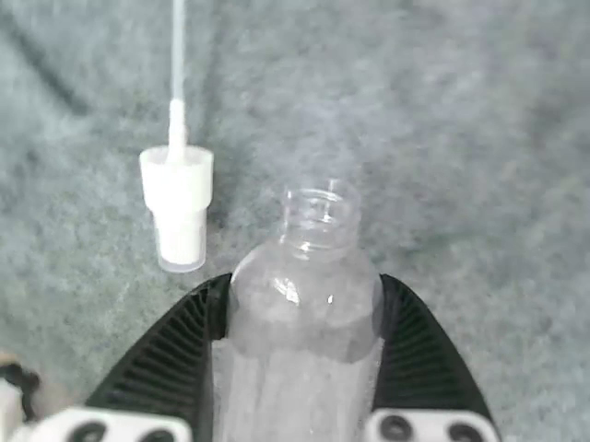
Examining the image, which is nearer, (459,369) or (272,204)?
(459,369)

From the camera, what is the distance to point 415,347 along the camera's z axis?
0.331ft

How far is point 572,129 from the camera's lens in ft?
0.474

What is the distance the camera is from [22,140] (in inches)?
5.80

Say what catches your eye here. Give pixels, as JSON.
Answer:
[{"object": "uncapped clear bottle", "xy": [319, 222]}]

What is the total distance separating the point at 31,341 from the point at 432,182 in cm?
18.3

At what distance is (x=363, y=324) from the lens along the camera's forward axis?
0.429 ft

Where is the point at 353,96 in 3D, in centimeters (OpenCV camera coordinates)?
(1.7, -4.3, 14.1)

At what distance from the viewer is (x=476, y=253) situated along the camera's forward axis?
165 mm

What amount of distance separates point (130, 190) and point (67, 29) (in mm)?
55

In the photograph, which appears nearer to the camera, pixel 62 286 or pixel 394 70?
pixel 394 70

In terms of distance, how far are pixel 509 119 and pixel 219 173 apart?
0.103 m

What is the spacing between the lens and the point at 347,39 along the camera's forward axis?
13.4cm

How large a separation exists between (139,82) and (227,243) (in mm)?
65

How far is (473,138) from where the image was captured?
0.480 ft

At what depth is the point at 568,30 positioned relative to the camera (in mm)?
131

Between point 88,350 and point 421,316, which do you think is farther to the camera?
point 88,350

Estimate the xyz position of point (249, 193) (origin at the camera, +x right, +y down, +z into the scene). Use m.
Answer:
(-0.020, -0.011, 0.156)
